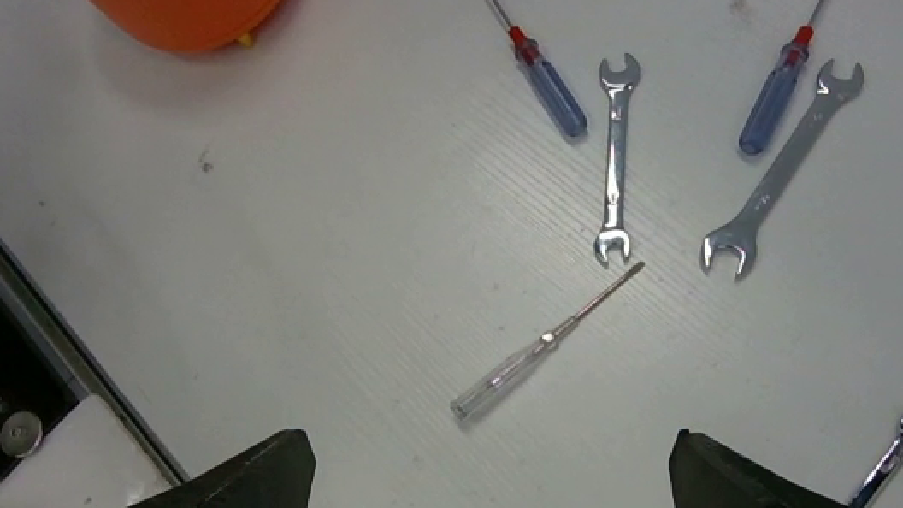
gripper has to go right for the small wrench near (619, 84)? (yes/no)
Yes.
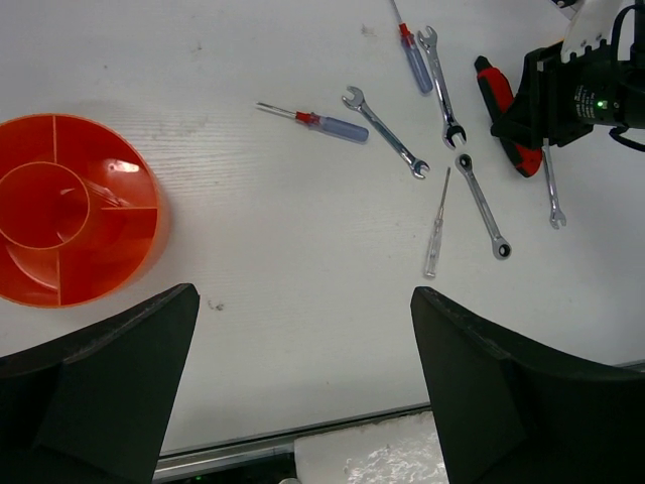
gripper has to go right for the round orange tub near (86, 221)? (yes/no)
No.
